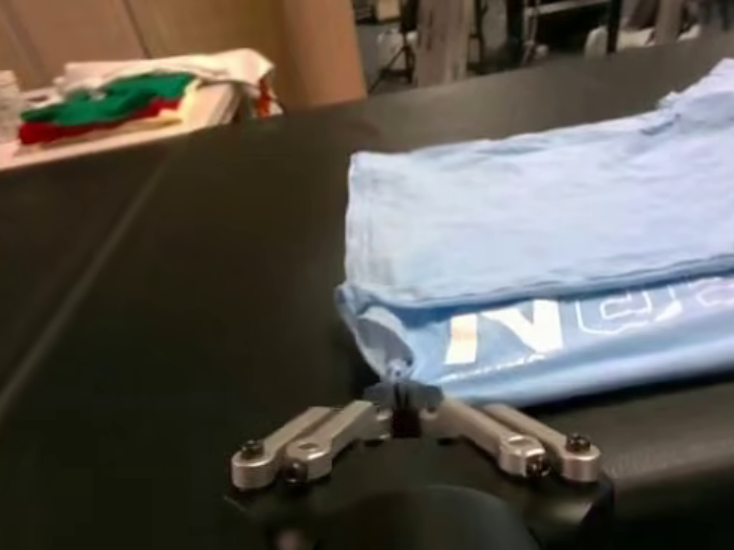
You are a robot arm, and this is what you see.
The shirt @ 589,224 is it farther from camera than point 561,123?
no
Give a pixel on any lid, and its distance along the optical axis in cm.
lid not visible
